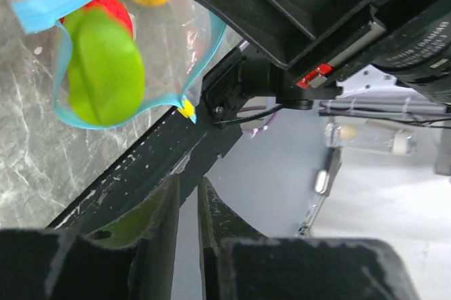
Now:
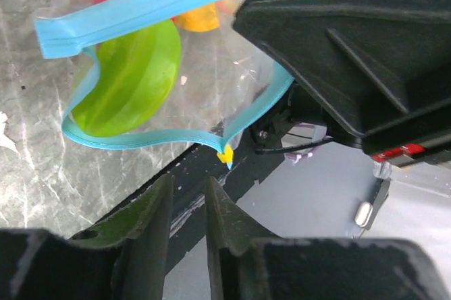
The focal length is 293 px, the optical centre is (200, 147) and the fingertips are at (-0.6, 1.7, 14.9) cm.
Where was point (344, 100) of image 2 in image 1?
[270, 40]
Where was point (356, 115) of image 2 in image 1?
[281, 52]
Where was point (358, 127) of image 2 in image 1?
[283, 59]
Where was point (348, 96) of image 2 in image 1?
[272, 36]
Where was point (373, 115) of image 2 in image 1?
[292, 49]
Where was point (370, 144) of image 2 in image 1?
[294, 72]
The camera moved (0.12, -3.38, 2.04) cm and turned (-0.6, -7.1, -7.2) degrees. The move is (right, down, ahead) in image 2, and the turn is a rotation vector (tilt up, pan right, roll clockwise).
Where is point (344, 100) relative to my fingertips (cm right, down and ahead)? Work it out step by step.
Same point in image 1: (270, 40)
Lens distortion: small
Corrected for the turn = (270, 40) rotated by (0.6, 7.1, 7.2) degrees = (324, 44)
Parallax in y = 44 - 100 = -56 px
Pixels from centre = 44 - 147 = -103 px
Depth = (focal length * move down - pixels from centre * move ahead) / parallax = (293 * (-3.38) - (-103) * 2.04) / (-56) = (-990.34 - (-210.12)) / (-56) = -780.22 / (-56) = 13.9 cm
Right of the camera = (x - centre x) * depth / focal length = (344 - 200) * 13.9 / 293 = 6.8 cm
Down from the camera = (y - centre y) * depth / focal length = (100 - 147) * 13.9 / 293 = -2.2 cm
Offset = (right, down, depth) - fingertips = (6.8, -2.2, 13.9) - (-0.6, 1.7, 14.9) = (7.4, -3.9, -1.0) cm
Between the fingers? no
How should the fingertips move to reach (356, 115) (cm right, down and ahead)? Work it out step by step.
Same point in image 1: (281, 52)
Lens distortion: small
Corrected for the turn = (281, 52) rotated by (0.6, 7.1, 7.2) degrees = (334, 58)
Parallax in y = 58 - 115 = -57 px
Pixels from centre = 58 - 147 = -89 px
Depth = (focal length * move down - pixels from centre * move ahead) / parallax = (293 * (-3.38) - (-89) * 2.04) / (-57) = (-990.34 - (-181.56)) / (-57) = -808.78 / (-57) = 14.2 cm
Right of the camera = (x - centre x) * depth / focal length = (356 - 200) * 14.2 / 293 = 7.6 cm
Down from the camera = (y - centre y) * depth / focal length = (115 - 147) * 14.2 / 293 = -1.6 cm
Offset = (right, down, depth) - fingertips = (7.6, -1.6, 14.2) - (-0.6, 1.7, 14.9) = (8.2, -3.3, -0.7) cm
Between the fingers? no
